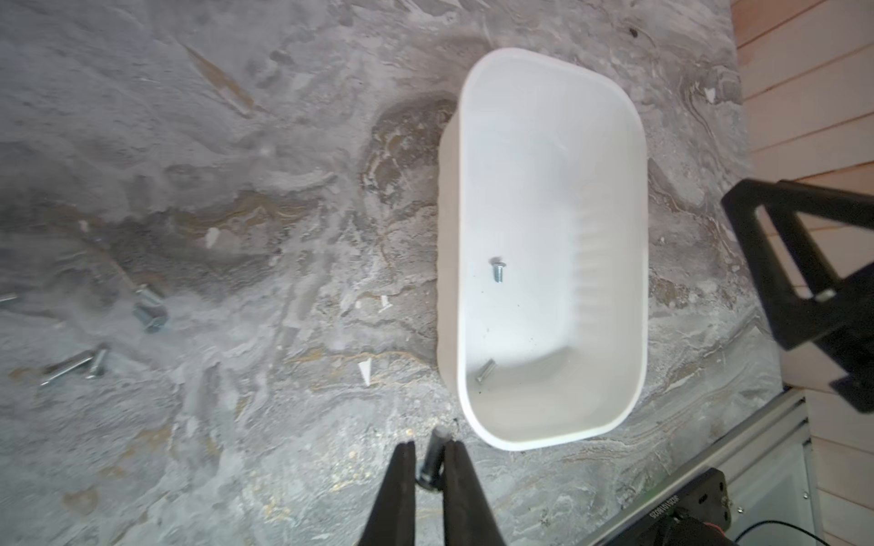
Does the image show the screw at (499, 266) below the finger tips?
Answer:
No.
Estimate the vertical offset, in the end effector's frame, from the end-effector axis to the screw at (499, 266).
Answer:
It's 20 mm down.
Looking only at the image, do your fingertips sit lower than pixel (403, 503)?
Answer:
No.
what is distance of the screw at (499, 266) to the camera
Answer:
260 mm from the camera.
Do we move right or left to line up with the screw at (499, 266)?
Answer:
Hmm, right.
